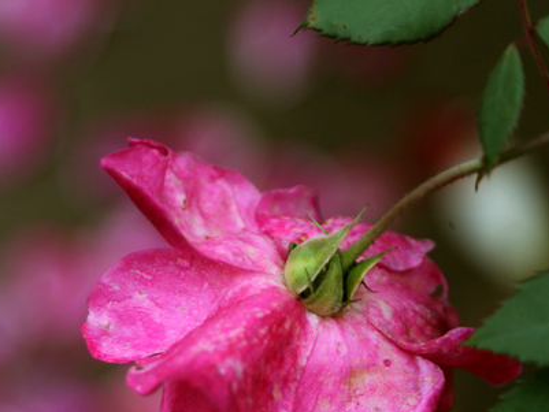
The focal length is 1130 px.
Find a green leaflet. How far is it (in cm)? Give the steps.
Location: (501, 103)
Endpoints: (486, 164), (514, 45)
Span in the image = sqrt((514 - 486)^2 + (164 - 45)^2) = 122 px
Actual span: about 2.0 cm
Distance = focal length * actual span / span in the image = 1130 * 2.0 / 122 = 18.5 cm
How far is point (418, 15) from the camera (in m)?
0.18
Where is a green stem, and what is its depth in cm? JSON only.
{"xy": [477, 170], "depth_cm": 18.1}
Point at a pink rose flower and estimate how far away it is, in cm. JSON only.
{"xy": [271, 333], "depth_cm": 17.9}
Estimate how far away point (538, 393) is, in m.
0.17
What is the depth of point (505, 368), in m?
0.18
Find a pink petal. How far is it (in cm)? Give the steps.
Location: (241, 362)
Endpoints: (137, 392), (312, 340)
Span in the image = sqrt((312 - 137)^2 + (392 - 340)^2) = 183 px
Actual span: about 2.8 cm
Distance = focal length * actual span / span in the image = 1130 * 2.8 / 183 = 17.3 cm
